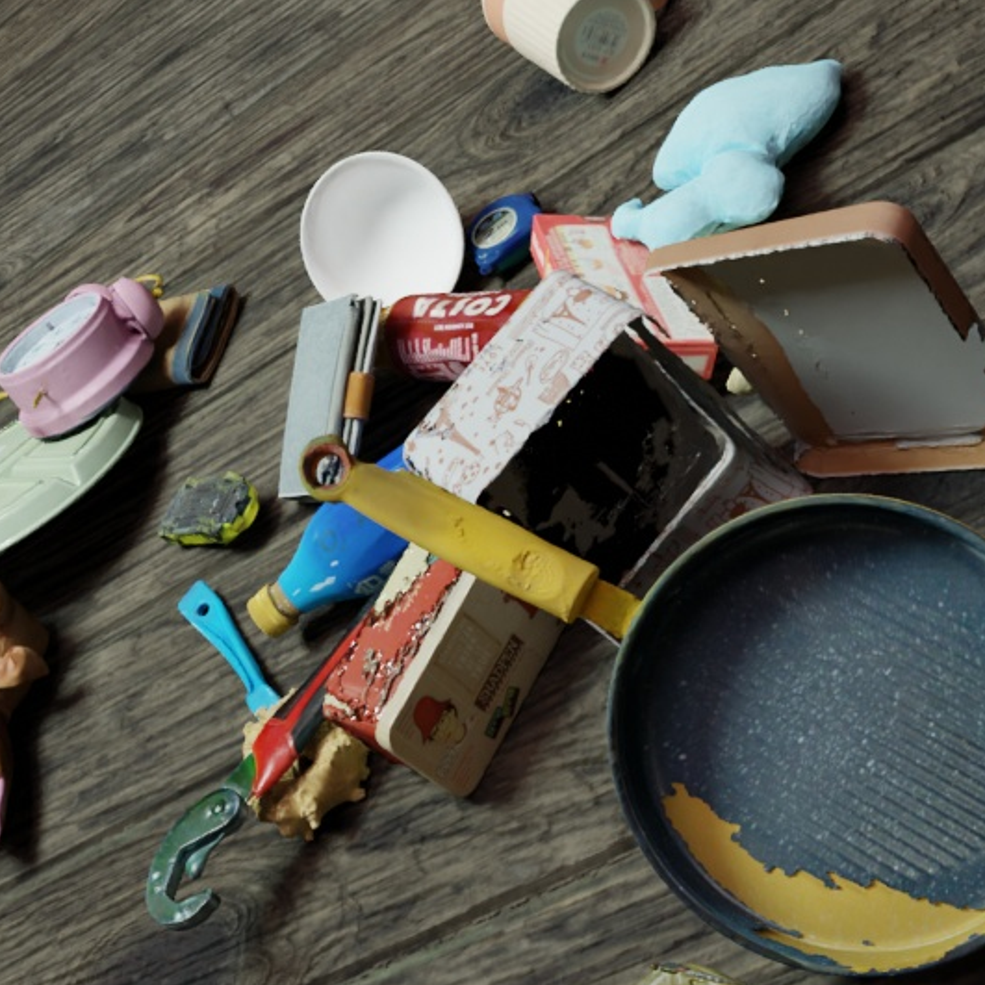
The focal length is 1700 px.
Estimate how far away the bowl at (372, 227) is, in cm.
116.5
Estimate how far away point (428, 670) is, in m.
0.890
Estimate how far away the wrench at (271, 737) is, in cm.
95.4
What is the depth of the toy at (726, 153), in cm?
101.3
